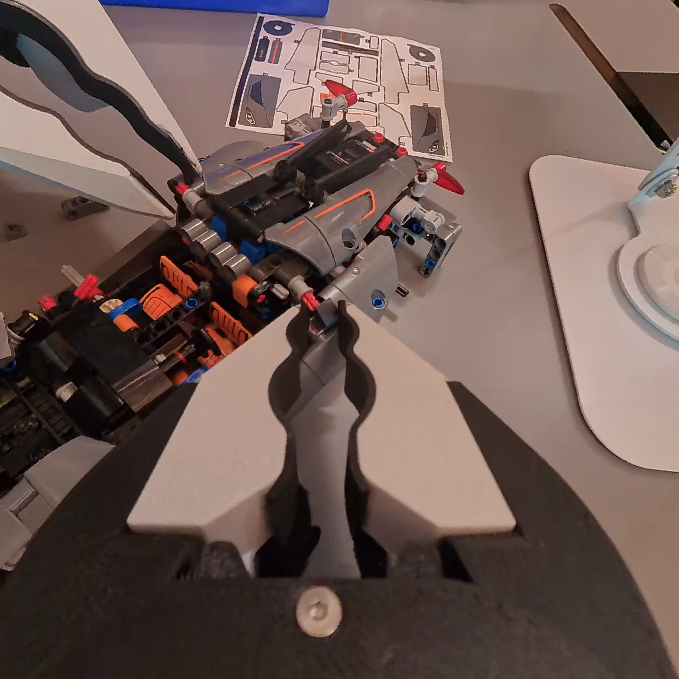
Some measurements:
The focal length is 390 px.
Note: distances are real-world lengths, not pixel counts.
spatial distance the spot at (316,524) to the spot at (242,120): 261 mm
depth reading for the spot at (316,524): 163 mm
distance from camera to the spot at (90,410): 130 mm
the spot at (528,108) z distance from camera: 330 mm
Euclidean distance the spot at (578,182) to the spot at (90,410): 334 mm
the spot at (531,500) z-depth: 69 mm
